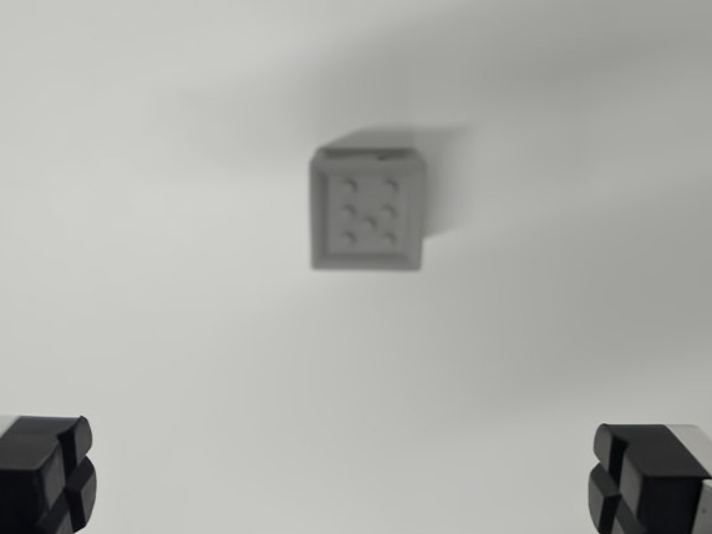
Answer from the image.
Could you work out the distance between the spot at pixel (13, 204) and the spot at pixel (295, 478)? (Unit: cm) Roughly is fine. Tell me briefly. 23 centimeters or so.
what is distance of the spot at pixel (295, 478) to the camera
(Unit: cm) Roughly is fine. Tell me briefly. It's 40 centimeters away.
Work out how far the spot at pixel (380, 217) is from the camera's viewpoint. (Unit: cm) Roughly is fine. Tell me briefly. The spot at pixel (380, 217) sits about 31 centimeters away.
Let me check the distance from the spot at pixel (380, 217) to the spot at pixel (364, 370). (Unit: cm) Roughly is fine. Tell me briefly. Somewhere around 12 centimeters.
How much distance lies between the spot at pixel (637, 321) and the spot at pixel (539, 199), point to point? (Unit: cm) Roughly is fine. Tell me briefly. Around 10 centimeters, point to point.
